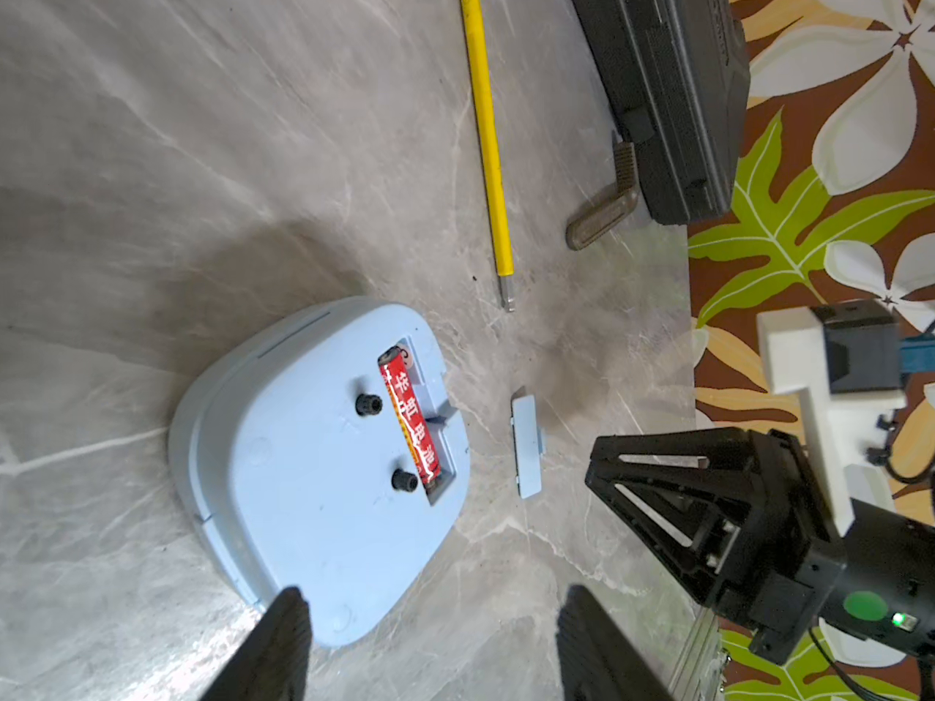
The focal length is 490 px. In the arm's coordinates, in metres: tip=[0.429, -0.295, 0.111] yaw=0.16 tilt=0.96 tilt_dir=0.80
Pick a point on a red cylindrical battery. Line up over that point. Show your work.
Red cylindrical battery: pixel (410, 423)
Going straight down, the gripper lands at: (276, 549)
Error right in the image ~ 0.053 m
Error up in the image ~ 0.027 m
Image right, in the arm's axes = (cos(yaw), sin(yaw)) = (cos(0.16), sin(0.16)) = (0.987, 0.159)
Image up, in the arm's axes = (-sin(yaw), cos(yaw)) = (-0.159, 0.987)
Move = error right * image right + error up * image up = 0.053 * (0.987, 0.159) + 0.027 * (-0.159, 0.987) = (0.048, 0.035) m
New position = tip + move = (0.429, -0.295) + (0.048, 0.035) = (0.477, -0.260) m
Distance to move = sqrt(0.048**2 + 0.035**2) = 0.059 m
Lined up before the move (within 0.02 m)? 0.059 >= 0.02, so no
